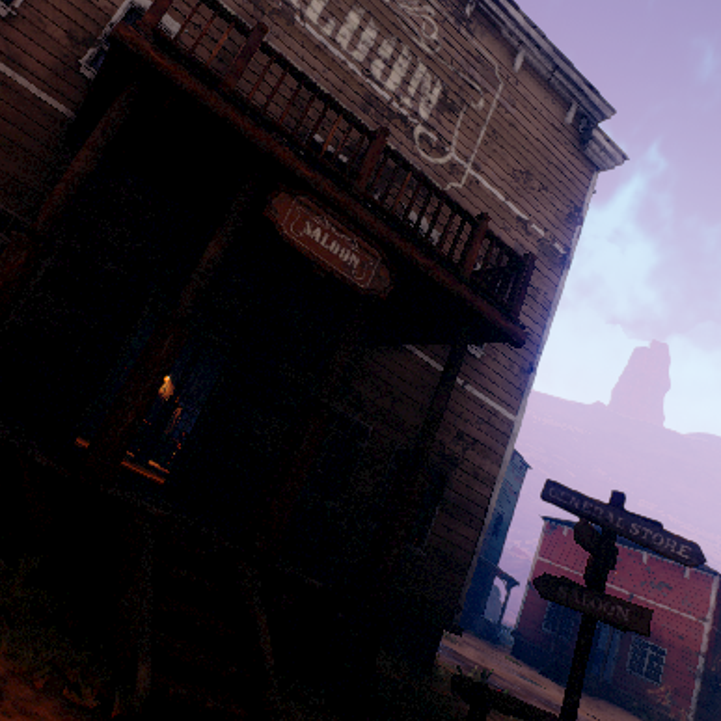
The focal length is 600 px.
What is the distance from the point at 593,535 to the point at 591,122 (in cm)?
1064

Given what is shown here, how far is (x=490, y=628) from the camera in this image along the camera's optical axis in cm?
3858

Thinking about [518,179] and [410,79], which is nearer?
[410,79]

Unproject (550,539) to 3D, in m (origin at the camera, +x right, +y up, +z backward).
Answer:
(9.94, -9.21, -35.63)

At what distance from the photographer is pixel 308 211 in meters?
6.30

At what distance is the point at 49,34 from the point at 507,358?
10.2m

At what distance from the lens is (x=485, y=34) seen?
12541 millimetres

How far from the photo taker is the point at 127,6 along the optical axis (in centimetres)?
808

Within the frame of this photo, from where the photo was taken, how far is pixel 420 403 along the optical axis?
11526mm

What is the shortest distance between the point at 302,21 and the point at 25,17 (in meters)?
4.70

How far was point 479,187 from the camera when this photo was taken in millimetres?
12423

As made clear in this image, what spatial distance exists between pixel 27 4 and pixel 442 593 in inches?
468

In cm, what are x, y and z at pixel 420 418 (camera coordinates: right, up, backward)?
(104, -96, -1153)

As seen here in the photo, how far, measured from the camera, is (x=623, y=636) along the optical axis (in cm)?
3179

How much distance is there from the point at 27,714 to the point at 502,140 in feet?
41.4

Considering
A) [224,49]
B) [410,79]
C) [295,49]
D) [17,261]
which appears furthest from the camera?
[410,79]

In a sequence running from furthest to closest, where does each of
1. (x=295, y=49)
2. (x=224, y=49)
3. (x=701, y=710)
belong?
(x=701, y=710) > (x=295, y=49) > (x=224, y=49)

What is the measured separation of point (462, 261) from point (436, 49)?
21.0 feet

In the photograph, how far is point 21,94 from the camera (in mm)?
7299

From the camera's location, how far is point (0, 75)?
23.4 feet

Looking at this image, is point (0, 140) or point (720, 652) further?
point (720, 652)

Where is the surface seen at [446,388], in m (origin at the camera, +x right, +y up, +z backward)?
(1.08, -0.29, -8.20)

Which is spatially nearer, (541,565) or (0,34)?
(0,34)
